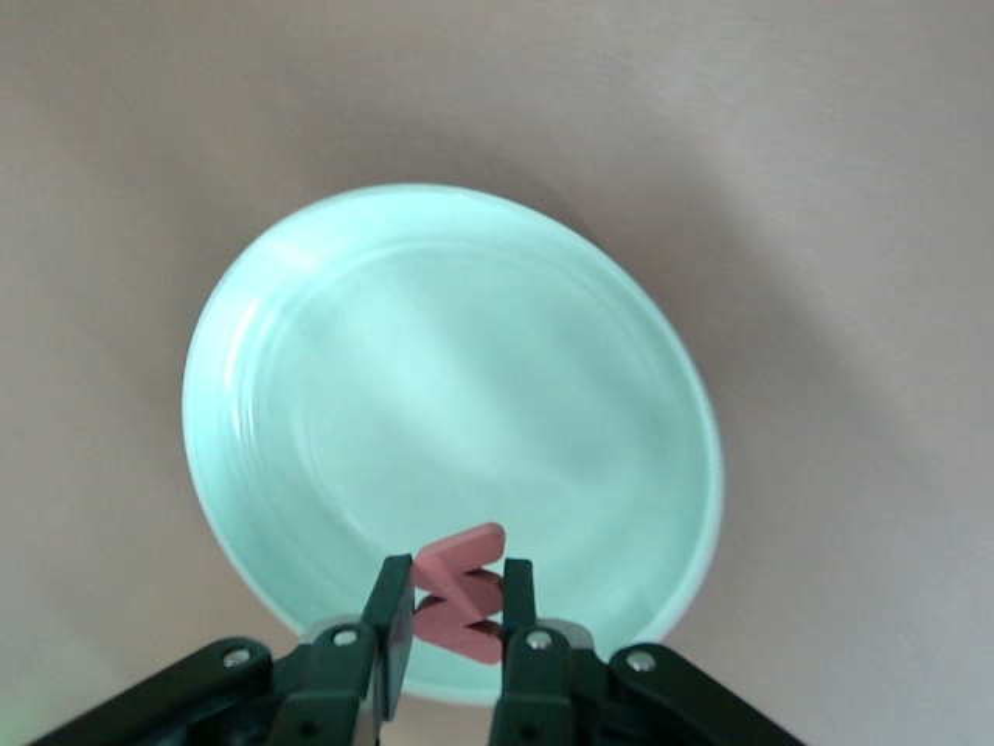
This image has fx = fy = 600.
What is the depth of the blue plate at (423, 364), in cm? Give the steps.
True size: about 19.5 cm
Opposite edges: (183, 395), (716, 433)
Size in pixels = sqrt((716 - 183)^2 + (433 - 395)^2) = 534 px
Distance from the camera = focal length * true size / size in pixels = 600 * 19.5 / 534 = 21.9 cm
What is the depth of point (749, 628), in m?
0.231
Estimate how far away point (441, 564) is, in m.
0.152
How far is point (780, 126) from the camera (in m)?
0.181
